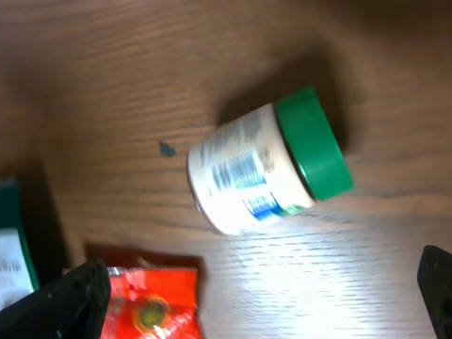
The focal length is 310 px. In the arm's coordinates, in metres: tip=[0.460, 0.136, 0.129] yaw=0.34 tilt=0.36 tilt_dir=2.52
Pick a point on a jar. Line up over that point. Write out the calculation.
Jar: pixel (268, 168)
Spot straight below the gripper: (285, 214)
Error right in the picture ≈ -0.009 m
Error up in the picture ≈ 0.026 m
Picture right, in the arm's axes = (cos(yaw), sin(yaw)) = (cos(0.34), sin(0.34)) = (0.943, 0.333)
Picture up, in the arm's axes = (-sin(yaw), cos(yaw)) = (-0.333, 0.943)
Move = error right × picture right + error up × picture up = -0.009 × (0.943, 0.333) + 0.026 × (-0.333, 0.943) = (-0.017, 0.022) m
New position = tip + move = (0.460, 0.136) + (-0.017, 0.022) = (0.443, 0.158) m
Distance to move = √((-0.017)² + 0.022²) = 0.028 m
Lined up before moving (within 0.02 m)? 0.028 ≥ 0.02, so no
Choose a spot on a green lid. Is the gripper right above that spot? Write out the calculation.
Green lid: pixel (308, 135)
Spot straight below the gripper: (285, 214)
Error right in the picture ≈ 0.011 m
Error up in the picture ≈ 0.044 m
Picture right, in the arm's axes = (cos(yaw), sin(yaw)) = (cos(0.34), sin(0.34)) = (0.943, 0.333)
Picture up, in the arm's axes = (-sin(yaw), cos(yaw)) = (-0.333, 0.943)
Move = error right × picture right + error up × picture up = 0.011 × (0.943, 0.333) + 0.044 × (-0.333, 0.943) = (-0.004, 0.045) m
New position = tip + move = (0.460, 0.136) + (-0.004, 0.045) = (0.456, 0.181) m
Distance to move = √((-0.004)² + 0.045²) = 0.045 m
Lined up (within 0.02 m)? 0.045 ≥ 0.02, so no
